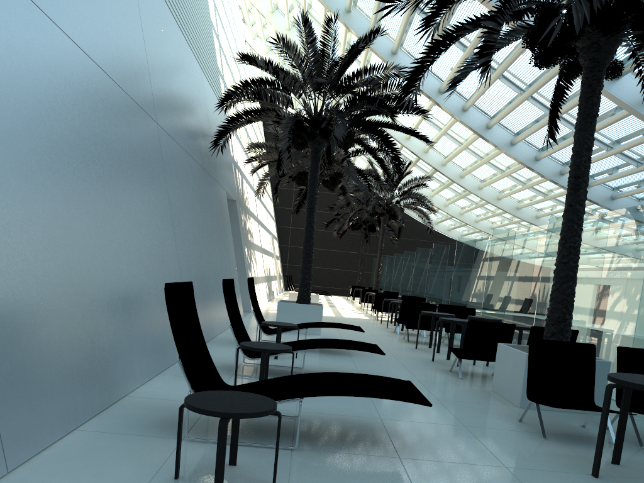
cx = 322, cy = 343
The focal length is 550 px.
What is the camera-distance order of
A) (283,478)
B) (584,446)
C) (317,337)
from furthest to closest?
1. (317,337)
2. (584,446)
3. (283,478)

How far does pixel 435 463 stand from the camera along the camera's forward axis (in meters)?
4.11

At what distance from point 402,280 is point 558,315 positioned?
54.4 ft

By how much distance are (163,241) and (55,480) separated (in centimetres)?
469

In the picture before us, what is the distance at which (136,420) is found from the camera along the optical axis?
4.48 metres

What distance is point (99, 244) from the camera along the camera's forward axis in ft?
16.5

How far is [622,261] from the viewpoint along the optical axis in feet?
25.0

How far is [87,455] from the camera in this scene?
3608 millimetres

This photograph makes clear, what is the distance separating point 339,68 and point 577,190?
6541 millimetres

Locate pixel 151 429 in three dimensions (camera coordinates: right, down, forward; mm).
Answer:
(-1334, 669, 4282)

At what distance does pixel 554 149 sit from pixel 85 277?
15.8 metres

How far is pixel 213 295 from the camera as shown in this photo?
10408mm

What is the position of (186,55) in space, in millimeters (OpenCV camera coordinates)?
(-2659, -5661, 10759)

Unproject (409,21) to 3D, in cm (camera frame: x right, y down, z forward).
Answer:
(254, -930, 1584)

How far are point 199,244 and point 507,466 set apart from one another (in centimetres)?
709

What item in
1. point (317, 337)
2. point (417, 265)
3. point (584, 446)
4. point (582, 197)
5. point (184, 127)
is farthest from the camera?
point (417, 265)

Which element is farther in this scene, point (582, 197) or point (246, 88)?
point (246, 88)

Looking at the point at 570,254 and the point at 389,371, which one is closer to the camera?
the point at 570,254

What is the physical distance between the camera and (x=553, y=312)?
6799mm

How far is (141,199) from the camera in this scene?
6.51 m

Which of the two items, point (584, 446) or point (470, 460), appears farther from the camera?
point (584, 446)

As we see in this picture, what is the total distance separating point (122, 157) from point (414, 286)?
15.4 meters

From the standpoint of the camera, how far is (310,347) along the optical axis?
6693 mm
